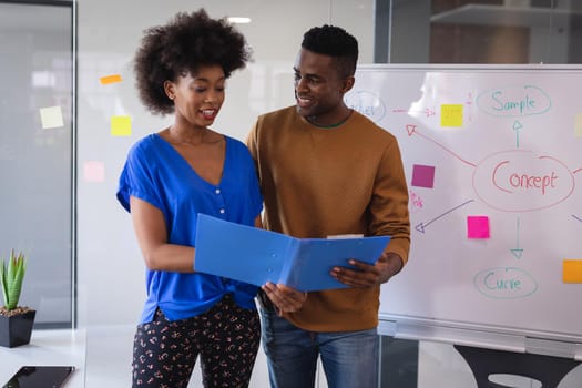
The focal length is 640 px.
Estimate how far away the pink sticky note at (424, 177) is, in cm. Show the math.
Opposite edges: (422, 164), (422, 187)
Physical span ≈ 8.7 cm
Apparent span = 187 - 164 = 23 px
Depth = focal length * physical span / apparent span = 640 * 8.7 / 23 = 242.1 cm
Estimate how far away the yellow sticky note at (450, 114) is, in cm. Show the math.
Opposite edges: (440, 115), (463, 115)
Physical span ≈ 8.7 cm
Apparent span = 463 - 440 = 23 px
Depth = focal length * physical span / apparent span = 640 * 8.7 / 23 = 242.1 cm
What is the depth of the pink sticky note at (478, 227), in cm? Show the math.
Opposite edges: (478, 215), (478, 239)
Physical span ≈ 8.8 cm
Apparent span = 239 - 215 = 24 px
Depth = focal length * physical span / apparent span = 640 * 8.8 / 24 = 234.7 cm
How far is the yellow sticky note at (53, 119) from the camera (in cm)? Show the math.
Opposite edges: (40, 119), (63, 116)
Physical span ≈ 13.4 cm
Apparent span = sqrt((63 - 40)^2 + (119 - 116)^2) = 23 px
Depth = focal length * physical span / apparent span = 640 * 13.4 / 23 = 372.9 cm
